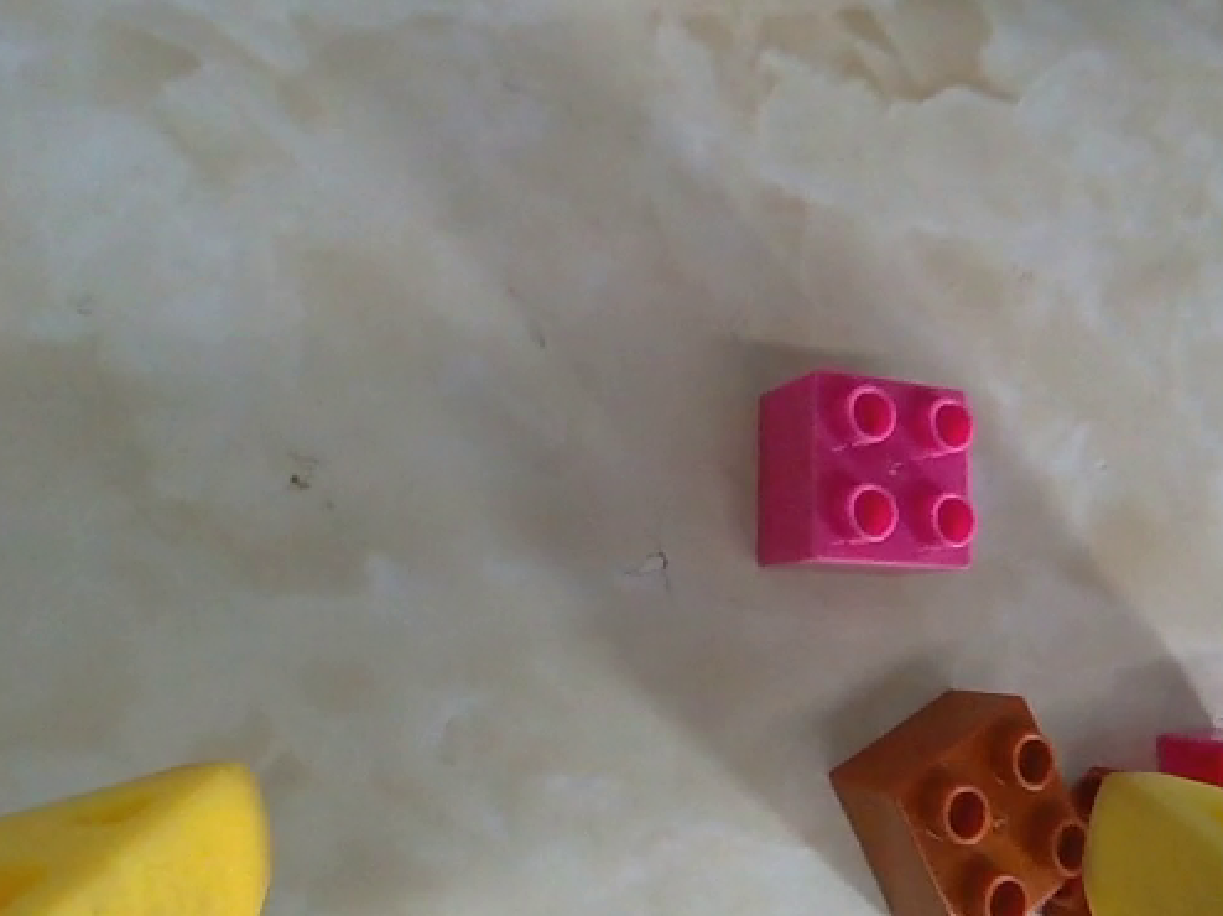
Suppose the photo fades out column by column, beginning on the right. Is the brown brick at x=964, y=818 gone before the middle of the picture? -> yes
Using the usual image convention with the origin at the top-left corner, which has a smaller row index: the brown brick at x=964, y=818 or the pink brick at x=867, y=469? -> the pink brick
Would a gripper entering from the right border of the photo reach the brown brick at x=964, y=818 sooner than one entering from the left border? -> yes
